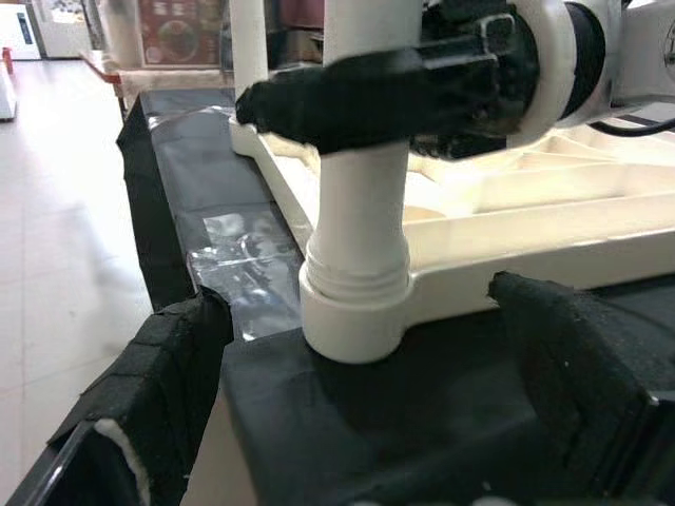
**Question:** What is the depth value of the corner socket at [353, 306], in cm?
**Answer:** 19 cm

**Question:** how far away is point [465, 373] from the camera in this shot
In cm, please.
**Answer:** 20 cm

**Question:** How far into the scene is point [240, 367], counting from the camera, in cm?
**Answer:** 20 cm

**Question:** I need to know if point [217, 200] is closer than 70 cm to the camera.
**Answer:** yes

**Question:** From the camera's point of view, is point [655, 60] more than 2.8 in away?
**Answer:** yes

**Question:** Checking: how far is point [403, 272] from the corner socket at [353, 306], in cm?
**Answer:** 3 cm

